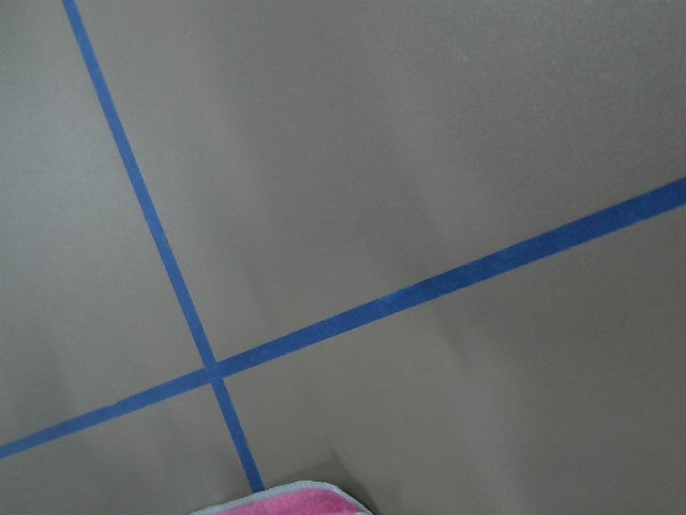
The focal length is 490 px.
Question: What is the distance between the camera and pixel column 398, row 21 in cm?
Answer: ~23.5 cm.

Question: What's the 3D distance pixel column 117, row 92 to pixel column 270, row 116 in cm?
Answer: ~11.5 cm.

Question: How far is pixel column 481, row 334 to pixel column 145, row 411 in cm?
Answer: ~23.0 cm.

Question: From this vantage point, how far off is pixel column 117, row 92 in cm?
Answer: ~31.2 cm.

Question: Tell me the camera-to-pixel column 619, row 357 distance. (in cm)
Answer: ~21.0 cm.

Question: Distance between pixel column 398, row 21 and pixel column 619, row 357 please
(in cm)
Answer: ~18.1 cm.

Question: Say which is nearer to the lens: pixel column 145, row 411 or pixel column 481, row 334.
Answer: Pixel column 481, row 334.

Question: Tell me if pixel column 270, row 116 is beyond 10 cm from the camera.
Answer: Yes.

